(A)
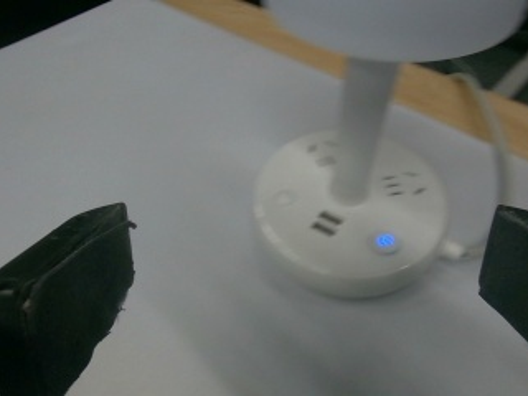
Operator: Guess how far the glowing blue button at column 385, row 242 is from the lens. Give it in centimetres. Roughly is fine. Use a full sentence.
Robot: By my estimate, the glowing blue button at column 385, row 242 is 19 centimeters from the camera.
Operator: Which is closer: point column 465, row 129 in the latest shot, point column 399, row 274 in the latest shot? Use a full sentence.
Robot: Depth-wise, of point column 465, row 129 in the latest shot and point column 399, row 274 in the latest shot, the nearer is point column 399, row 274 in the latest shot.
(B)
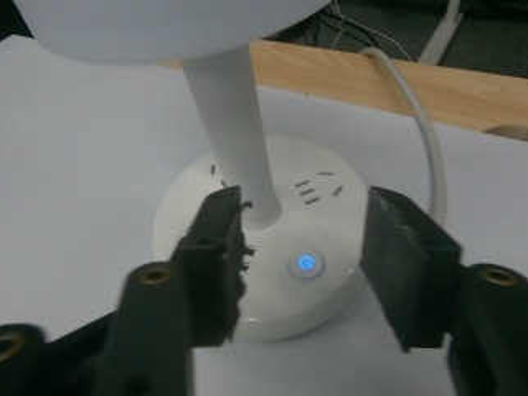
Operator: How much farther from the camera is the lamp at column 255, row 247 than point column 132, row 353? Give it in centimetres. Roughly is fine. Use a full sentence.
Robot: The additional distance from the camera to the lamp at column 255, row 247, beyond point column 132, row 353, is 12 centimeters.
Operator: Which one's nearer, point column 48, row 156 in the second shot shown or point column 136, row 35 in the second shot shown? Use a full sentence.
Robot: Comparing point column 48, row 156 in the second shot shown with point column 136, row 35 in the second shot shown, the nearer to the camera is point column 136, row 35 in the second shot shown.
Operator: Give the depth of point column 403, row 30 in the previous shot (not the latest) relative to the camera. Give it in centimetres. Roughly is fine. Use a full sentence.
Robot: The distance from the camera to point column 403, row 30 in the previous shot (not the latest) comes out to 10 centimeters.
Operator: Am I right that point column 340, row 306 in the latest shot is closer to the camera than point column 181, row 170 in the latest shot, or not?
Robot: Yep
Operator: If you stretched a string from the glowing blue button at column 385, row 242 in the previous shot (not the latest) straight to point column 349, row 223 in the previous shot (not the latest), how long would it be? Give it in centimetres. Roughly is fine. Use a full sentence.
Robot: As the crow flies, the glowing blue button at column 385, row 242 in the previous shot (not the latest) to point column 349, row 223 in the previous shot (not the latest) is 2 centimeters.
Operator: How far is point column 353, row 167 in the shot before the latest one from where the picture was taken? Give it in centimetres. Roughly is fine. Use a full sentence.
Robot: Point column 353, row 167 in the shot before the latest one appears at a camera distance of 19 centimeters.
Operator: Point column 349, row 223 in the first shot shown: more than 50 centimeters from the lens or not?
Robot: Nope
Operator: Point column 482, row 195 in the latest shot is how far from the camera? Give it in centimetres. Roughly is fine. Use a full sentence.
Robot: From where the picture was taken, point column 482, row 195 in the latest shot is about 21 centimeters away.
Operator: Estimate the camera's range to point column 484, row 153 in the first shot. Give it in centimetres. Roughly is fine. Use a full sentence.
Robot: The z-distance from the camera to point column 484, row 153 in the first shot is 27 centimeters.
